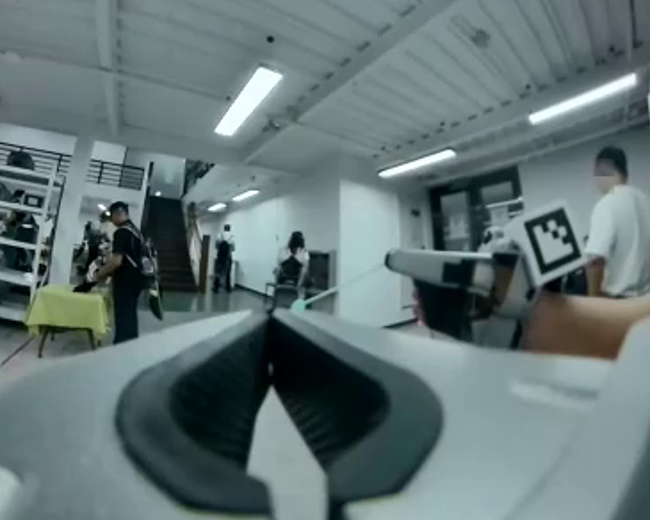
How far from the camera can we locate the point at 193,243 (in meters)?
4.499

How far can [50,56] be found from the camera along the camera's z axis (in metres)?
1.215

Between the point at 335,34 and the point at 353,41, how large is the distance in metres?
0.187

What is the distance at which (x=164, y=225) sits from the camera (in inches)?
165.92

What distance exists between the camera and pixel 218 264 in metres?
4.745

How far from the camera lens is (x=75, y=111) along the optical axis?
7.313 feet

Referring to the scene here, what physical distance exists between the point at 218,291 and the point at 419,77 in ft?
15.104

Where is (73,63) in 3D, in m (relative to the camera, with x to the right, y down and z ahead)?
(-2.372, -1.780, 1.365)

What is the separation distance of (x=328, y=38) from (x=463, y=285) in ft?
7.904

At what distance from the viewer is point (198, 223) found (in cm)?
453.4

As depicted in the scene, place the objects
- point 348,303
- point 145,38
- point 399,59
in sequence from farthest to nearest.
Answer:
point 348,303
point 399,59
point 145,38

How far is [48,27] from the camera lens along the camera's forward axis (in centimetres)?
92.2

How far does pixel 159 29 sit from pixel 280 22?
41.30 inches

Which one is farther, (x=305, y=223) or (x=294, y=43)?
(x=305, y=223)

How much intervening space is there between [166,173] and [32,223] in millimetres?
2702

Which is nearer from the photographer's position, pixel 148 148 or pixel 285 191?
pixel 148 148

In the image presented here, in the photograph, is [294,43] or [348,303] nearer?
[294,43]

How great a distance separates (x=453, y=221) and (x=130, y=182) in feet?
21.431

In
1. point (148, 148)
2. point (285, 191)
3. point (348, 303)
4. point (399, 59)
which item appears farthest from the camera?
point (285, 191)

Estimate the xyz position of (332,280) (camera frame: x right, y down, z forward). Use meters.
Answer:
(0.112, 0.317, 4.330)

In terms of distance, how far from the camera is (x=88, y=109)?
7.384ft

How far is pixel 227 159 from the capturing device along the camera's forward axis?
3.802m

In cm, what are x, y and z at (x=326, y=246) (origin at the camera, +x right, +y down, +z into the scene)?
(3.3, -20.9, 440.6)
